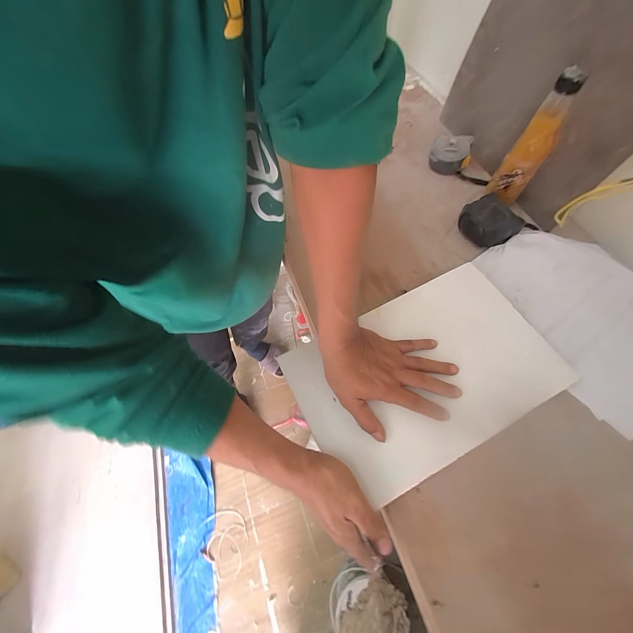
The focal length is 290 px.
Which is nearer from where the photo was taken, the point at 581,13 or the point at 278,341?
the point at 581,13

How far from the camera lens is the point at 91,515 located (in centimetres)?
98.3

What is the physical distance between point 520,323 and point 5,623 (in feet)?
4.990

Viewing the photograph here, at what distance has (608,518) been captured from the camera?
31.9cm

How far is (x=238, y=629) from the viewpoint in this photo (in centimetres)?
86.3

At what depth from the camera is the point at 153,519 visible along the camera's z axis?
37.93 inches

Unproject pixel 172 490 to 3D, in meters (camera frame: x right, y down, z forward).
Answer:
(-0.509, 0.616, 1.018)

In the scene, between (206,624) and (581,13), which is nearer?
(581,13)

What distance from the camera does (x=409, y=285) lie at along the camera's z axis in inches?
18.16

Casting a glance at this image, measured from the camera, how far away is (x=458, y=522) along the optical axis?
32.4cm

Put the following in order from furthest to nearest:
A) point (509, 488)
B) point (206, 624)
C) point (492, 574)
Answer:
1. point (206, 624)
2. point (509, 488)
3. point (492, 574)

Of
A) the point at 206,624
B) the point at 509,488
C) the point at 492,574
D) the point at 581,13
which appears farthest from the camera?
the point at 206,624

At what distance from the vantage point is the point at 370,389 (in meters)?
0.345

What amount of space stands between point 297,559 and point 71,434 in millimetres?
923

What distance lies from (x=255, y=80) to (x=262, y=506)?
3.784ft

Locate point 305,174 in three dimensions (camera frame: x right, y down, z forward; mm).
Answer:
(-10, -125, 251)

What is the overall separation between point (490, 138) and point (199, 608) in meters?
1.426

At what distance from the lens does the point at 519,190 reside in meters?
0.477

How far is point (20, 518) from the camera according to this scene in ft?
3.138

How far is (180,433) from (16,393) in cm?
11.4

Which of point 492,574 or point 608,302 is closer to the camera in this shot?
point 492,574

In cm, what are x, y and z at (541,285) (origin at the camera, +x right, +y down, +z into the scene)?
(33.5, -4.6, 42.4)

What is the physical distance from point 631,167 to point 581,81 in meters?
0.125
